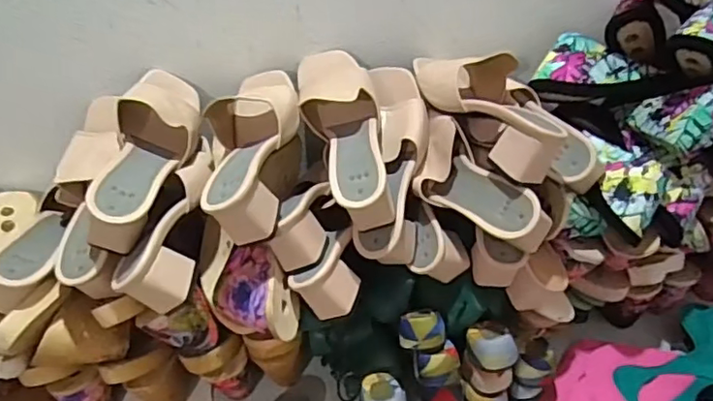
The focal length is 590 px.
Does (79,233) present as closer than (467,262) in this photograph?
Yes

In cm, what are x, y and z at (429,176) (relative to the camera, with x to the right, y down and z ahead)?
(8.1, -2.6, 65.2)

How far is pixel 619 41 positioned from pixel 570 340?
1.278ft

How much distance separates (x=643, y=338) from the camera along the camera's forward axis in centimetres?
79.2

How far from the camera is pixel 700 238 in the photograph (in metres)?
0.70

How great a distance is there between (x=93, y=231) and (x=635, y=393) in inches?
25.28

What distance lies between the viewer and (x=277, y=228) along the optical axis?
0.58 meters

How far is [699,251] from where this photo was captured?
0.71m

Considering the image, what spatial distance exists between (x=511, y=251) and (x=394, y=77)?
0.24 meters

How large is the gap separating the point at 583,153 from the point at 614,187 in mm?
60

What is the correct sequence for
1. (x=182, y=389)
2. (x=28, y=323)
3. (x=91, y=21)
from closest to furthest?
(x=28, y=323) < (x=91, y=21) < (x=182, y=389)

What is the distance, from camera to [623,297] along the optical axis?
0.72m

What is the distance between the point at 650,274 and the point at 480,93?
0.30m

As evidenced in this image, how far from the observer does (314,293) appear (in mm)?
602

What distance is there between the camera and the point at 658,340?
2.568 feet

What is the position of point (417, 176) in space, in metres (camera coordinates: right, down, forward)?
(0.068, -0.027, 0.655)

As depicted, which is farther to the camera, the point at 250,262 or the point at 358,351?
the point at 358,351

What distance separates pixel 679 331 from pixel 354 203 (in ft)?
1.67

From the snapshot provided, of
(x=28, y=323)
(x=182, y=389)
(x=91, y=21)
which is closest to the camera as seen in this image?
(x=28, y=323)

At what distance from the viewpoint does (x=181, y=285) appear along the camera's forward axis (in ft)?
1.86

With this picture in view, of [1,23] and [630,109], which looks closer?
[1,23]

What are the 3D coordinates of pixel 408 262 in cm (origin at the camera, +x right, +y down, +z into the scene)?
(5.8, 7.0, 66.0)

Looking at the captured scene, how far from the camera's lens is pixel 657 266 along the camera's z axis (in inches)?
28.19
